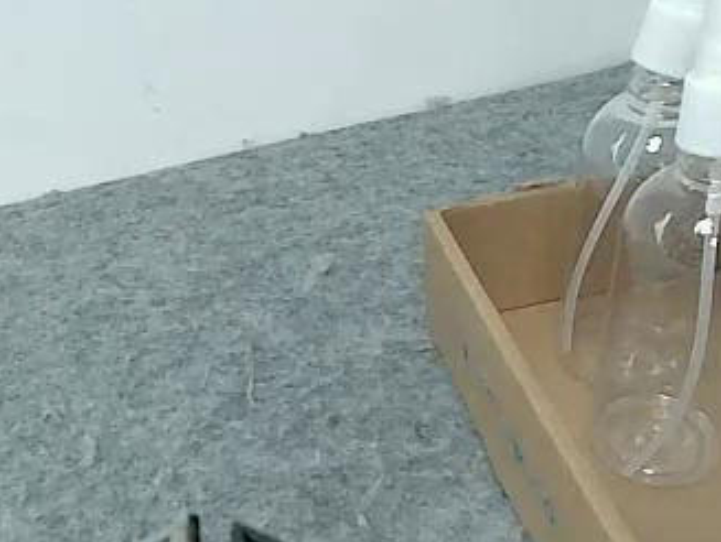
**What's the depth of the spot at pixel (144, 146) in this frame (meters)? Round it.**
roughly 0.49 m

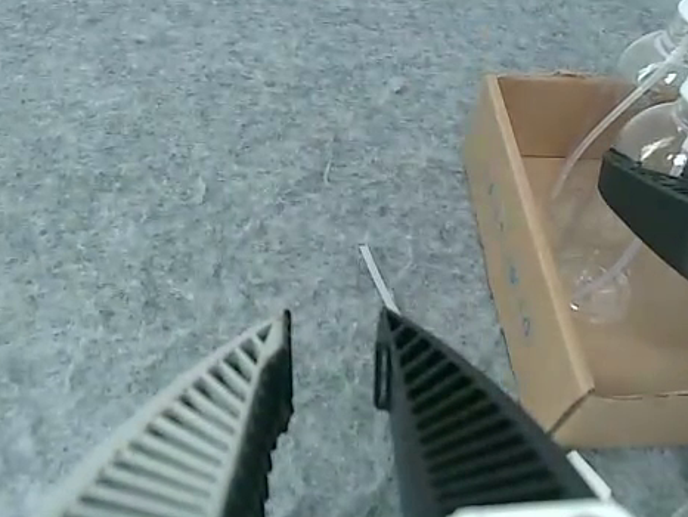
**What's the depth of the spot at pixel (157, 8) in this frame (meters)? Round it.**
roughly 0.40 m

